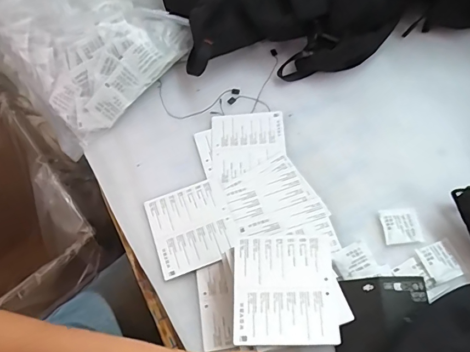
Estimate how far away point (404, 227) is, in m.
0.437
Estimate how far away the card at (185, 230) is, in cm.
46.1
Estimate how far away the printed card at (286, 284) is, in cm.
37.1
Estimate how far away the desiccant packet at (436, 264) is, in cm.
41.7
